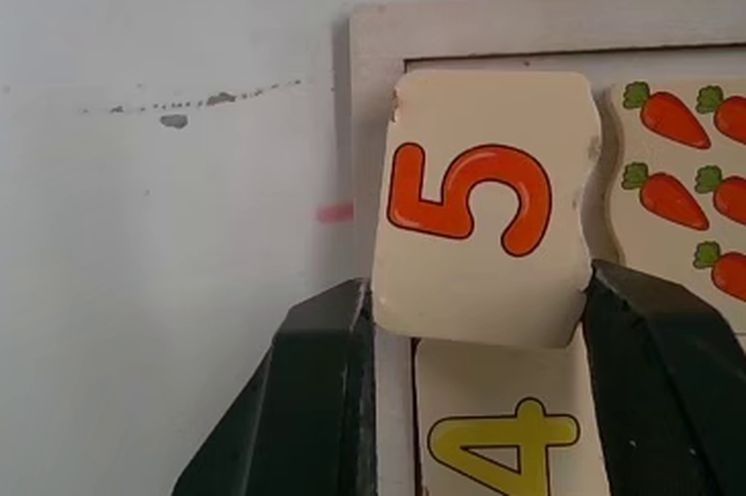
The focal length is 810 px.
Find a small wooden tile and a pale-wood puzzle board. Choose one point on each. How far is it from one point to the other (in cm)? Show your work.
Small wooden tile: pixel (481, 256), depth ≈ 9.9 cm
Pale-wood puzzle board: pixel (744, 31), depth ≈ 11.2 cm
Difference across the image ≈ 4.9 cm
Depth difference = 11.2 − 9.9 = 1.3 cm
Distance = √(difference across the image² + depth difference²) = √(4.9² + 1.3²) = 5.1 cm
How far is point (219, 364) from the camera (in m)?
0.123
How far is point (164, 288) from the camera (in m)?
0.124
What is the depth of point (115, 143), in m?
0.124
